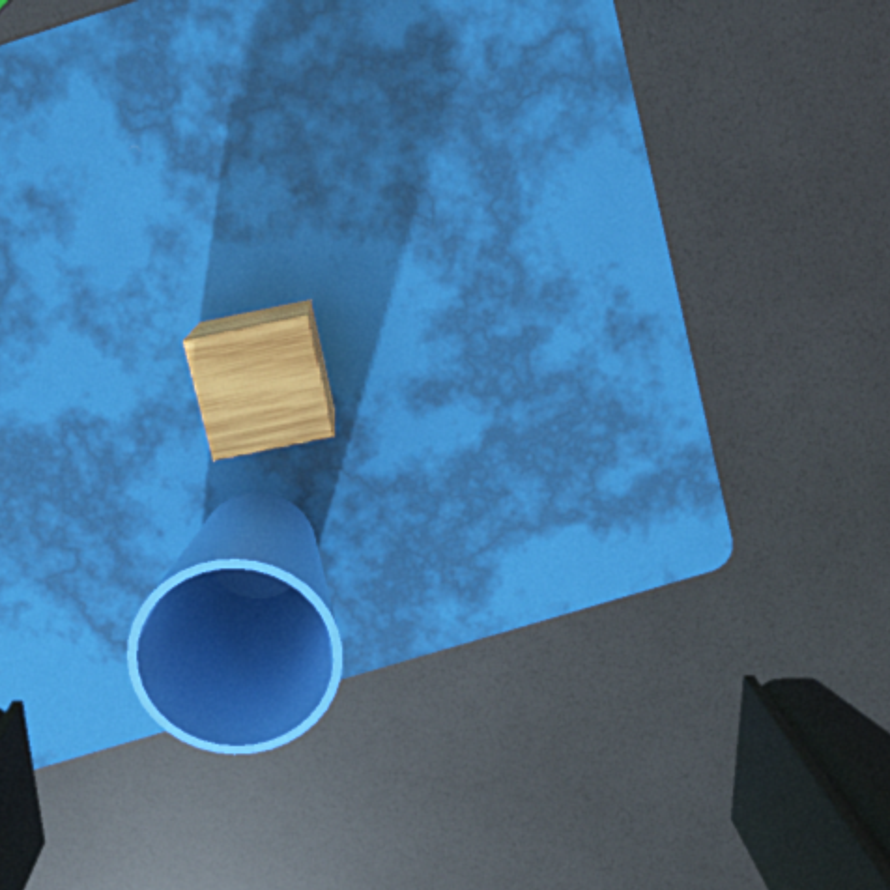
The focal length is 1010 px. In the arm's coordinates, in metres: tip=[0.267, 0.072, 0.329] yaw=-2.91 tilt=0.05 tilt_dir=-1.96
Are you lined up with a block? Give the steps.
Block: pixel (260, 380)
Where the gripper would land: (349, 326)
Offset right in the image ≈ -0.032 m
Offset up in the image ≈ -0.011 m
Image right, in the arm's axes = (cos(yaw), sin(yaw)) = (cos(-2.91), sin(-2.91)) = (-0.973, -0.230)
Image up, in the arm's axes = (-sin(yaw), cos(yaw)) = (0.230, -0.973)
Move = offset right × image right + offset up × image up = -0.032 × (-0.973, -0.230) + (-0.011) × (0.230, -0.973) = (0.029, 0.018) m
Target = tip + move = (0.267, 0.072) + (0.029, 0.018) = (0.296, 0.090) m
Distance to move = √(0.029² + 0.018²) = 0.034 m
Lined up (within 0.02 m)? 0.034 ≥ 0.02, so no
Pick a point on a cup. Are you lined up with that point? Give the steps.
Cup: pixel (240, 632)
Where the gripper would land: (349, 326)
Offset right in the image ≈ -0.049 m
Offset up in the image ≈ -0.116 m
Image right, in the arm's axes = (cos(yaw), sin(yaw)) = (cos(-2.91), sin(-2.91)) = (-0.973, -0.230)
Image up, in the arm's axes = (-sin(yaw), cos(yaw)) = (0.230, -0.973)
Move = offset right × image right + offset up × image up = -0.049 × (-0.973, -0.230) + (-0.116) × (0.230, -0.973) = (0.021, 0.124) m
Target = tip + move = (0.267, 0.072) + (0.021, 0.124) = (0.288, 0.196) m
Distance to move = √(0.021² + 0.124²) = 0.126 m
Lined up (within 0.02 m)? 0.126 ≥ 0.02, so no
